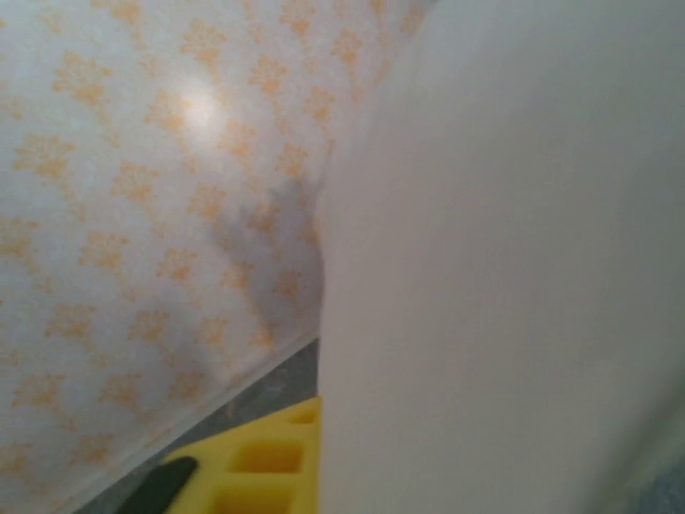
(1) Depth estimate for the point at (62,108), please. Reply in plain English.
Solution: Looks like 44.2 cm.
(2) Check which of the point at (82,471) and the point at (130,156) is farther from the camera. Reply in plain English.
Solution: The point at (82,471) is farther.
(3) Work out how far the point at (17,329) is from the camera's viewpoint. Reply in plain English.
Solution: That's 48.0 cm.
